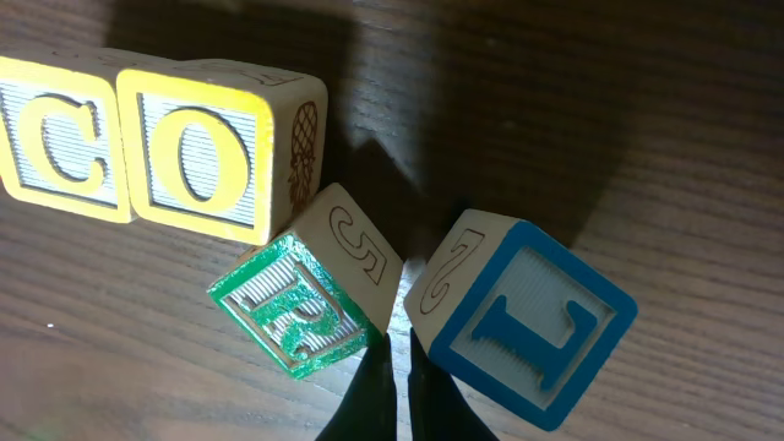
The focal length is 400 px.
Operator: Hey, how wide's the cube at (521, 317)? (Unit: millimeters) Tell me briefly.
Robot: Looks like 41 millimetres.
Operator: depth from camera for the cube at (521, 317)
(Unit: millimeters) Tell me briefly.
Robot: Depth: 75 millimetres.
